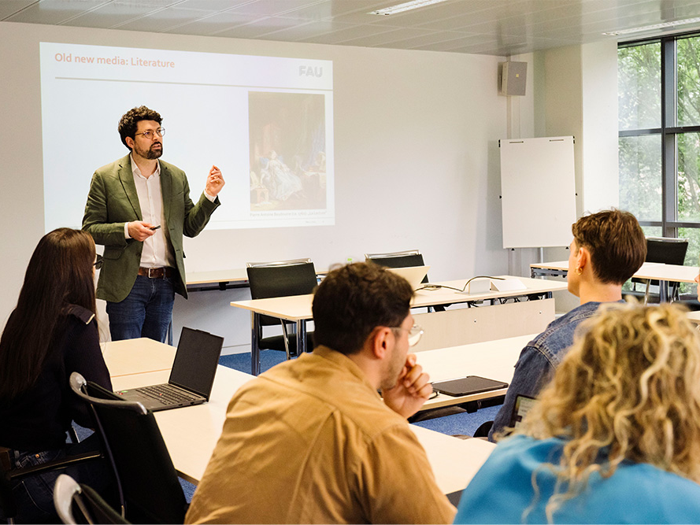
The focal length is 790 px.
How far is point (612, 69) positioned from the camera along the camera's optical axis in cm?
814

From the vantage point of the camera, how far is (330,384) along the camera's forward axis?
1.44 m

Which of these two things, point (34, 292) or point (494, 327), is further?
point (494, 327)

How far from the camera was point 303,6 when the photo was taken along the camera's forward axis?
5650mm

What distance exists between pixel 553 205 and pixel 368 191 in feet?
6.55

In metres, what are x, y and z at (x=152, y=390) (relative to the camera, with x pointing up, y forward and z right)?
(-0.45, 2.82, -0.70)

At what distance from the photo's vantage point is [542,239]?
8.13 metres

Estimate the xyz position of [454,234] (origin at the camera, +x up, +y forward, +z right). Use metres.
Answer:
(0.29, 8.10, 1.08)

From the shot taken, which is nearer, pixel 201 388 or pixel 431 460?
pixel 431 460

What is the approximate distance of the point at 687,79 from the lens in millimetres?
7788

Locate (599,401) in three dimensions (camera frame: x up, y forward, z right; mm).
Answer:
(-168, 951, 302)

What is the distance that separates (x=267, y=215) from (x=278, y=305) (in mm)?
2312

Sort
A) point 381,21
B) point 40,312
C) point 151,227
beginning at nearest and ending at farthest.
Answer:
point 40,312 < point 151,227 < point 381,21

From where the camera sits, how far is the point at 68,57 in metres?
6.06

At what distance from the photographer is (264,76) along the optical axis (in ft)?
22.7

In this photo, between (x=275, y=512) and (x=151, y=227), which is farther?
(x=151, y=227)

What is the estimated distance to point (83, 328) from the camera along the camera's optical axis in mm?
2468

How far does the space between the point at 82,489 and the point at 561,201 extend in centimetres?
727

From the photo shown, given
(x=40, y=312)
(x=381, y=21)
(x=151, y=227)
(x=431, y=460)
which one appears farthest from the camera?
(x=381, y=21)

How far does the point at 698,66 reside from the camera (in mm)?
7685

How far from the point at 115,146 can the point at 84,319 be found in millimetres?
4123

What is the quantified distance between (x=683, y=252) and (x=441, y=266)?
2.37 m

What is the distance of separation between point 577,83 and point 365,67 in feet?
7.42
